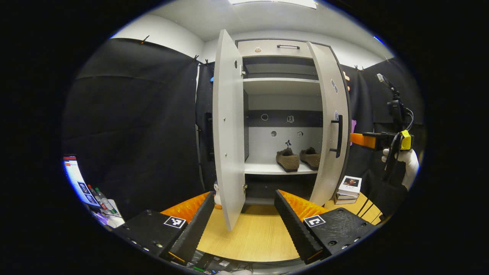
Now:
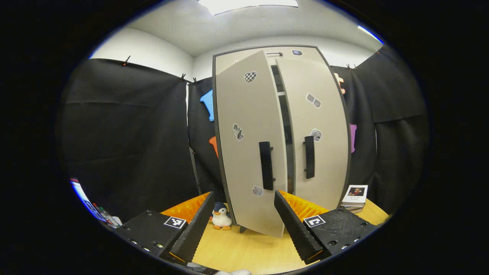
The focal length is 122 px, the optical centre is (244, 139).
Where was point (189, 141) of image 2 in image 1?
[195, 118]
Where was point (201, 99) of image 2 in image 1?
[212, 79]
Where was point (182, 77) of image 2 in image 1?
[195, 58]
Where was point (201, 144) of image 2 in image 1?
[206, 121]
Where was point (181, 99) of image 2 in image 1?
[192, 78]
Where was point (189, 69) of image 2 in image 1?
[200, 52]
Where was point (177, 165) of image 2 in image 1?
[181, 142]
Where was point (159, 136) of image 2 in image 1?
[168, 111]
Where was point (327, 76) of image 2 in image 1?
[335, 72]
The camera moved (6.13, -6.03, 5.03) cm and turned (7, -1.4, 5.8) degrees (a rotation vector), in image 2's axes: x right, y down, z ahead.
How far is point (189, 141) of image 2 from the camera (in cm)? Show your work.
Match in image 1: (195, 118)
Lens distortion: small
With the camera's turn undone = (195, 118) rotated by (-7, 1.4, -5.8) degrees = (198, 138)
Disparity in x = 198 − 189 = 9 px, too small to triangulate
Depth by eye ≈ 107.3 cm
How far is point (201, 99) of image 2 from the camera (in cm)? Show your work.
Match in image 1: (212, 79)
Lens distortion: too large to triangulate
Depth by eye ≈ 105.9 cm
